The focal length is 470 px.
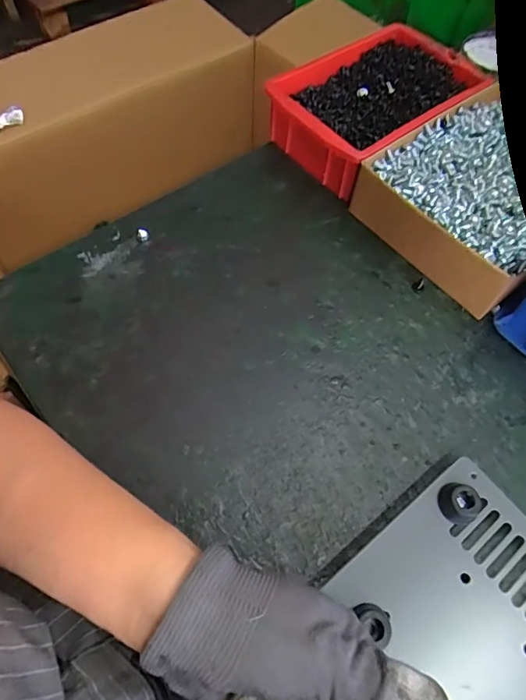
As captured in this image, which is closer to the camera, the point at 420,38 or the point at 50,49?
the point at 420,38

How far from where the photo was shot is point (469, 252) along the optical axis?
14.46 inches

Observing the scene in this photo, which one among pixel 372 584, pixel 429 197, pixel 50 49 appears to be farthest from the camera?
pixel 50 49

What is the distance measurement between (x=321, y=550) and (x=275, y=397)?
11.0 cm

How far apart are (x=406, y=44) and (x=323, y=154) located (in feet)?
0.613

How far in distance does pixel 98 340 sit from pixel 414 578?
0.915ft

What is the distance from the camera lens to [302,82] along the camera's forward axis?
0.467 meters

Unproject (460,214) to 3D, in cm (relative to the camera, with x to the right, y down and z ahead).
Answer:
(15.9, -10.9, 38.2)

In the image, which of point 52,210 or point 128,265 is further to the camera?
point 52,210

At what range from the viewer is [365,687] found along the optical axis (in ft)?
0.622

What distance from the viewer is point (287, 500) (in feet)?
1.054

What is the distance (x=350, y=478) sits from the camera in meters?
0.329

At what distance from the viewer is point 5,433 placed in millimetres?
274

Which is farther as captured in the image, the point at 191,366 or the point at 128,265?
the point at 128,265

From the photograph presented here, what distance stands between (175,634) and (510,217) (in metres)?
0.377

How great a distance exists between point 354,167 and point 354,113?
0.277 feet

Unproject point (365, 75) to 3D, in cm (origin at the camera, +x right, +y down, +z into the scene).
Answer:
(10.6, -28.5, 49.0)

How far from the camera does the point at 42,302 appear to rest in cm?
38.9

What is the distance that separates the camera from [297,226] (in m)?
0.438

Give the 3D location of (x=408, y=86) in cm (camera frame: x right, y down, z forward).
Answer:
(15.0, -27.2, 48.6)

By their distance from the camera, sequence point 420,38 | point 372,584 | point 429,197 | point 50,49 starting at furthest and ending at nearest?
point 50,49, point 420,38, point 429,197, point 372,584

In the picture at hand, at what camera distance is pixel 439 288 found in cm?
41.1

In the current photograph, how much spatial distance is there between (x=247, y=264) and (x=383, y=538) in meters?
0.243
